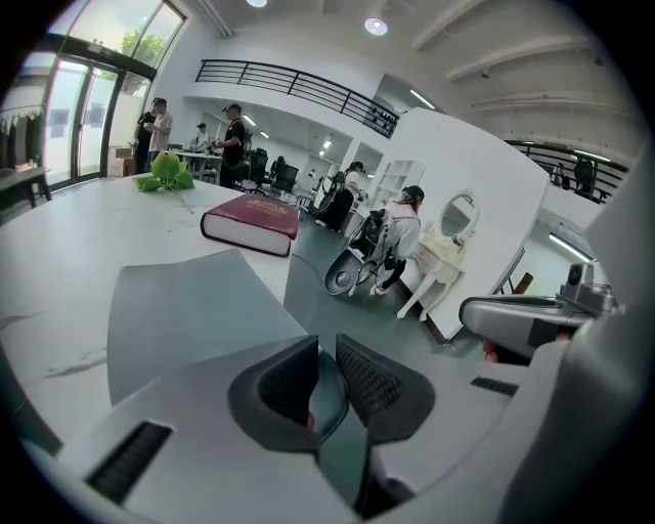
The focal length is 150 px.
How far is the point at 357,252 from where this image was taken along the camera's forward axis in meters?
1.42

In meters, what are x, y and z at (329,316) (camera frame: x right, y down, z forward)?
(0.031, 0.529, 1.338)

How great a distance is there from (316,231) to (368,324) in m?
2.13

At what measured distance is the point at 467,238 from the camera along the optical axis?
4.603 feet

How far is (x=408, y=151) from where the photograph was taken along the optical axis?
9.587ft

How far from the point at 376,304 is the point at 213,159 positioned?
3.53 m

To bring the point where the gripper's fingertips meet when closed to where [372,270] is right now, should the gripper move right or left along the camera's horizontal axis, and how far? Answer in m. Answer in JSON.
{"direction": "right", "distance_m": 0.433}

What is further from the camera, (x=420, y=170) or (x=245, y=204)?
(x=420, y=170)

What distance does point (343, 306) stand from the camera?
4.978 feet

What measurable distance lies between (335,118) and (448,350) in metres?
5.59

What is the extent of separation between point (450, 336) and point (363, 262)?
1.33 meters

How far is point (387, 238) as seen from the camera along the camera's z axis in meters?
1.29

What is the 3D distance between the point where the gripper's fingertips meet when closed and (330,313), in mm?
1343

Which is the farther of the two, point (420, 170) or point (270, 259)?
point (420, 170)

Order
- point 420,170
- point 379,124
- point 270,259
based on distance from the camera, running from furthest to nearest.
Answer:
point 379,124
point 420,170
point 270,259

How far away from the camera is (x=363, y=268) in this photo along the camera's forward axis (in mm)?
1411

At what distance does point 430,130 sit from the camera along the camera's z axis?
2.31 metres

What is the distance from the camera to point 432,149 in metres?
2.23

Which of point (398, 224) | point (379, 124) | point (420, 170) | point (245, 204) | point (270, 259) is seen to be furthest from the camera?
point (379, 124)

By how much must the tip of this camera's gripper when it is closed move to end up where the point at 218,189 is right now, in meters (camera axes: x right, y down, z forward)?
(-0.412, -0.311, 0.380)

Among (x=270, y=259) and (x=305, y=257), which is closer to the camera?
(x=270, y=259)

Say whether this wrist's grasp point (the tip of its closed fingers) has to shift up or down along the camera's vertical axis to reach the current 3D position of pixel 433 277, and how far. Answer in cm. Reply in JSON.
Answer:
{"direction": "down", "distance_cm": 15.2}

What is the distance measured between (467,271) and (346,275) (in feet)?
4.51

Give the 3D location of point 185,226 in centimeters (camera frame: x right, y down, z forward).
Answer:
(-26.4, -5.9, 23.2)

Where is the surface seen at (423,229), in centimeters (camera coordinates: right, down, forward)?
(140.1, -40.5, 199.8)

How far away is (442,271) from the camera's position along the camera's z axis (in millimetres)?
1362

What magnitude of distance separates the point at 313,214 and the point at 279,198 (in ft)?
4.54
